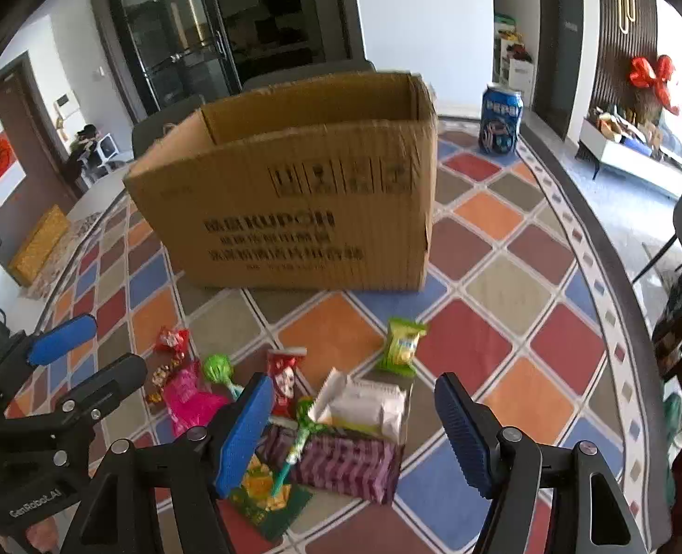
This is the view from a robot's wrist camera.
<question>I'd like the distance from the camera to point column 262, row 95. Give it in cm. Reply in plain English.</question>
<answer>Point column 262, row 95 appears at a camera distance of 24.5 centimetres.</answer>
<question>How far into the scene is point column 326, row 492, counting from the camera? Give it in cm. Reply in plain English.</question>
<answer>From where the picture was taken, point column 326, row 492 is about 15.3 centimetres away.</answer>
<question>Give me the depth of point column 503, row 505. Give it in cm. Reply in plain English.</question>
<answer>In camera coordinates, point column 503, row 505 has a depth of 4.1 centimetres.</answer>
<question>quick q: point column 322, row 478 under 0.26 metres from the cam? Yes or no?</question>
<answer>Yes.</answer>
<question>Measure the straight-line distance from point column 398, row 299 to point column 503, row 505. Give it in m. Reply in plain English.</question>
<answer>The 3D distance between point column 398, row 299 and point column 503, row 505 comes to 0.203 metres.</answer>
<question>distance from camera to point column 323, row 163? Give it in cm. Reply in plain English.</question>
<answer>Along the camera's viewing axis, point column 323, row 163 is 15.0 centimetres out.</answer>
